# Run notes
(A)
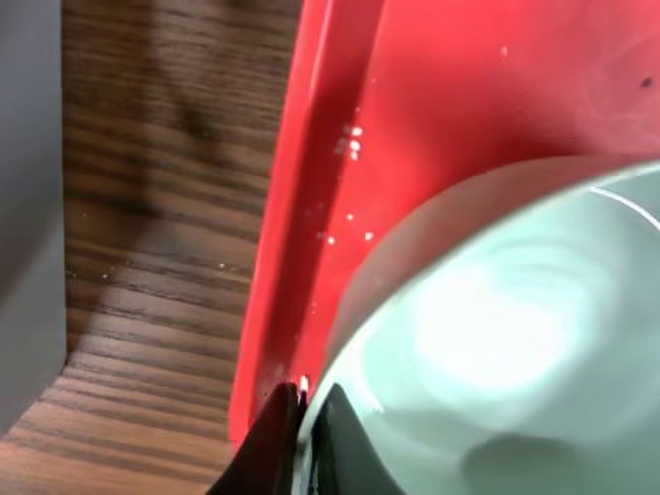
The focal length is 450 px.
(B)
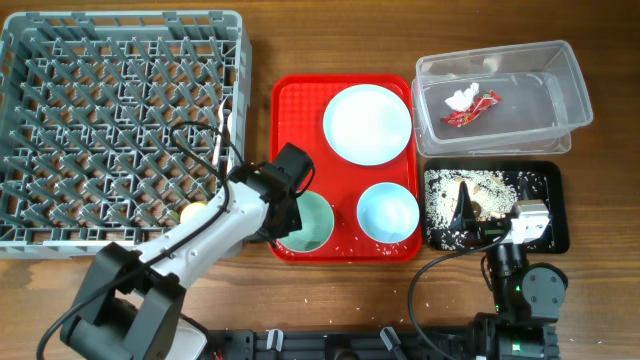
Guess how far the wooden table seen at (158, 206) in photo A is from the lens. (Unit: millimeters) 108 millimeters
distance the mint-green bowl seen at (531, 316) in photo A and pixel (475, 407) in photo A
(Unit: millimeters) 31 millimeters
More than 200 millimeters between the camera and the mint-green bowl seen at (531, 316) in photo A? no
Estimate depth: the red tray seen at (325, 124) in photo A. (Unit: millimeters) 96 millimeters
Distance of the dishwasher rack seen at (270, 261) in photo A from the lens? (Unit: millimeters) 100 millimeters
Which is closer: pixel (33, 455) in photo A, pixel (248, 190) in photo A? pixel (248, 190) in photo A
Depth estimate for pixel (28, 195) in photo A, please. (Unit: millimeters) 92 millimeters
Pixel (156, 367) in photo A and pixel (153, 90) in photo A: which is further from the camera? pixel (156, 367) in photo A
